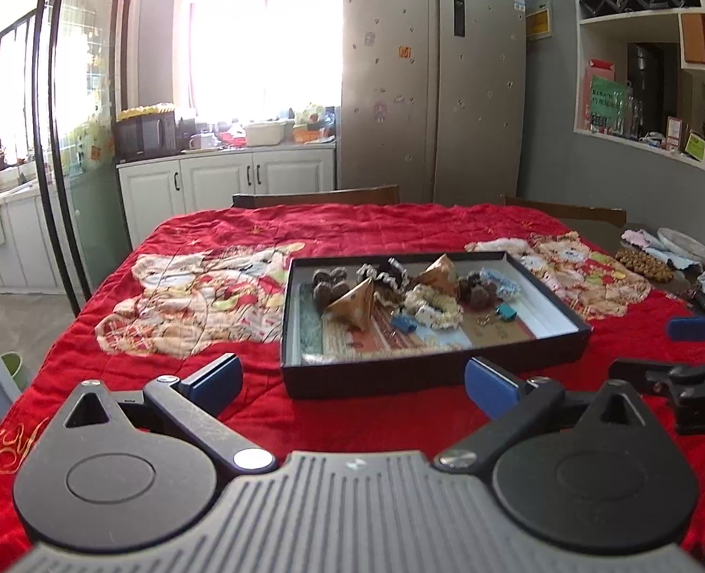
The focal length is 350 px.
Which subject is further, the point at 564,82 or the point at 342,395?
the point at 564,82

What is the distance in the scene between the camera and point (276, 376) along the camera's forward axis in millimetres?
326

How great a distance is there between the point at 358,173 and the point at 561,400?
1.577 metres

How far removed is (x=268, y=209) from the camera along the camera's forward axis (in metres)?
0.747

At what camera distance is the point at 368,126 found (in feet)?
4.794

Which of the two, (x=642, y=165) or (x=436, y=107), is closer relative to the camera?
(x=642, y=165)

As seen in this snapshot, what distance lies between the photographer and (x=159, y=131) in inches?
66.44

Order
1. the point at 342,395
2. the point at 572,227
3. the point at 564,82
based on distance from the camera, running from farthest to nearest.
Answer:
the point at 564,82, the point at 572,227, the point at 342,395

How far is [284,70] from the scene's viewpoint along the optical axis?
1.986 m

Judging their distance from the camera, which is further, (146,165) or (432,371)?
(146,165)

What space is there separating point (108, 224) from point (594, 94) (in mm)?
2712

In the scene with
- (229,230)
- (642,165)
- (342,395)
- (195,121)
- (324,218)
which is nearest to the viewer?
(342,395)

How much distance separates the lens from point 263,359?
0.346 m

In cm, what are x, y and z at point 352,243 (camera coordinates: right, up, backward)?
(0.0, 7.6, -61.8)

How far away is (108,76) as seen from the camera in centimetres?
157.9

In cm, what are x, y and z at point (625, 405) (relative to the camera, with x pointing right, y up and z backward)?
(7.6, -3.4, -7.2)

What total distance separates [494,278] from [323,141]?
65.68 inches

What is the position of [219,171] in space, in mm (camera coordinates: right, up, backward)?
(-758, 643, -1821)

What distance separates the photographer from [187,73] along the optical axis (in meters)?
1.907

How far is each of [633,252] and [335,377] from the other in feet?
2.517

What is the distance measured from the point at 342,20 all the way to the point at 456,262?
1342 mm

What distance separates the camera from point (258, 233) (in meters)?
0.655

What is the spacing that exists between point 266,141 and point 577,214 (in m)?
1.656
